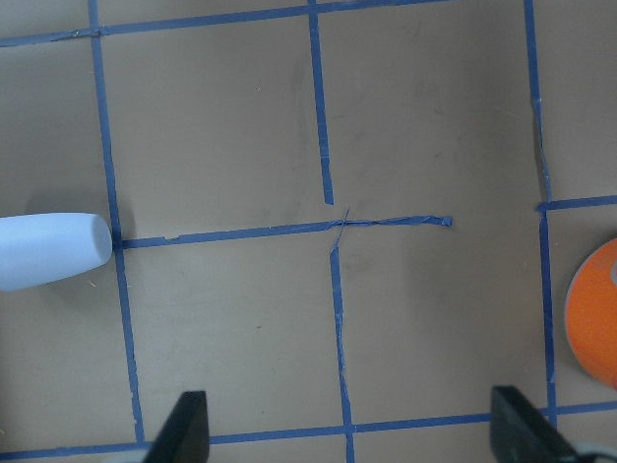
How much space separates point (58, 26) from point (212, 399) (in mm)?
457

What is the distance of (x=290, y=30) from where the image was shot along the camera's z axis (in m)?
0.51

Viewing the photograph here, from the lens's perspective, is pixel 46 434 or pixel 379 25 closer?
pixel 379 25

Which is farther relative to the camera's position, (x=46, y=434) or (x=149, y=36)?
(x=46, y=434)

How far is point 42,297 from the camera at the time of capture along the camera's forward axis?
20.91 inches

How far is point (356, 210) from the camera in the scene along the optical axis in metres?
0.52

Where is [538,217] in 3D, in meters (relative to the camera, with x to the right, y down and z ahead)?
(0.261, -0.016, 0.516)

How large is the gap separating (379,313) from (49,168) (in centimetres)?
41.1

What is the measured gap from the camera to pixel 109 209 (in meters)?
0.52

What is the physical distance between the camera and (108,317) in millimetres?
531

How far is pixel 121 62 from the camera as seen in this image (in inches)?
20.08

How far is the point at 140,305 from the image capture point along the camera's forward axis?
530 mm

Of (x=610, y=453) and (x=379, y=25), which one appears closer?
(x=379, y=25)

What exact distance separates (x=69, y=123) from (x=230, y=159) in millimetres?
186

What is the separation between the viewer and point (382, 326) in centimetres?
52.8

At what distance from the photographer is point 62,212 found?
523 millimetres

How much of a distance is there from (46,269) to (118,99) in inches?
7.88

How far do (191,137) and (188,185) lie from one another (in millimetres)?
54

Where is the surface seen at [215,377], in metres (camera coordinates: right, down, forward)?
(-0.108, 0.171, 0.535)

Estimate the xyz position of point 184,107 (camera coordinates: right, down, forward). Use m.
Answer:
(-0.139, -0.138, 0.513)

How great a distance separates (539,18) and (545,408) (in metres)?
0.45
